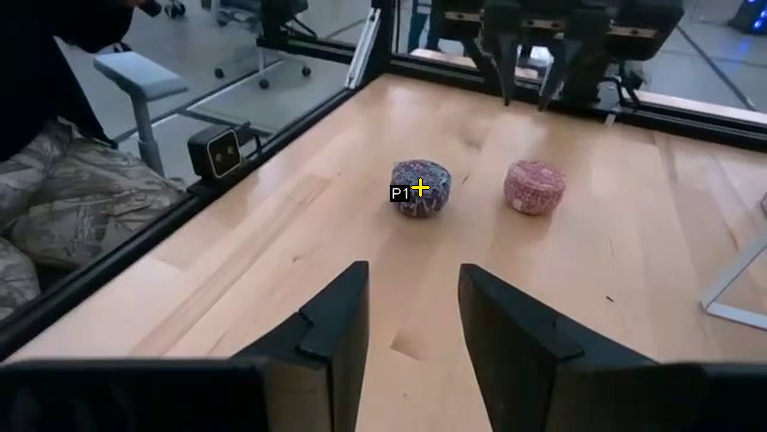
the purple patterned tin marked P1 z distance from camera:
38 cm
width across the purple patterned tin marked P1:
6 cm
